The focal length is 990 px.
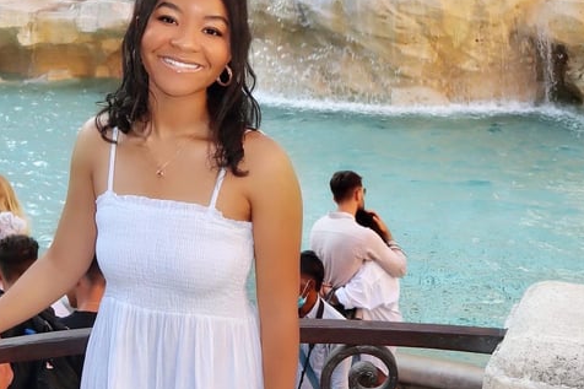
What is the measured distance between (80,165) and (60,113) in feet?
43.5

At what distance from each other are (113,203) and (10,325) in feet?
1.47

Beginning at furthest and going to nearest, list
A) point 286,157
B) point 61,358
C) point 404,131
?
point 404,131 > point 61,358 > point 286,157

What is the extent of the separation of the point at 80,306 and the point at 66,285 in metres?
1.05

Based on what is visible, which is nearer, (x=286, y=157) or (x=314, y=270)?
(x=286, y=157)

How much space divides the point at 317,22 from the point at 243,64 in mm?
13376

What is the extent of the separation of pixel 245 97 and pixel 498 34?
13468 millimetres

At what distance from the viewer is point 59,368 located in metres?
2.52

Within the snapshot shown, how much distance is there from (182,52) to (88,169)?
359 millimetres

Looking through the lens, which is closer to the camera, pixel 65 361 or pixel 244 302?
pixel 244 302

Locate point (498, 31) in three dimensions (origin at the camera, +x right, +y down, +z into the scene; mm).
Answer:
(3059, -2415, 15008)

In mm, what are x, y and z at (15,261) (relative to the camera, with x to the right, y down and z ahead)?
(-1197, 291, 4214)

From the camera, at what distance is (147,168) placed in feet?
6.67

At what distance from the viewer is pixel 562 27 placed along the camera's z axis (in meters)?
14.7

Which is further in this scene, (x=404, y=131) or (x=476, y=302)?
(x=404, y=131)

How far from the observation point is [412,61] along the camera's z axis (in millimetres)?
15112

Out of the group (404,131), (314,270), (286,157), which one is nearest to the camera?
(286,157)

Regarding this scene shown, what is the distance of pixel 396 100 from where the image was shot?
15.3 metres

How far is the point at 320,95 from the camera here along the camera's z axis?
51.9 ft

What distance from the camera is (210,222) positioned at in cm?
193

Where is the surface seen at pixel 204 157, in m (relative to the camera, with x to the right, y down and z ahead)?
(-0.18, -0.07, 1.99)

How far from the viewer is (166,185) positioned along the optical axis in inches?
78.8

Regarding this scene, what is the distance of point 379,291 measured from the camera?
15.8 ft
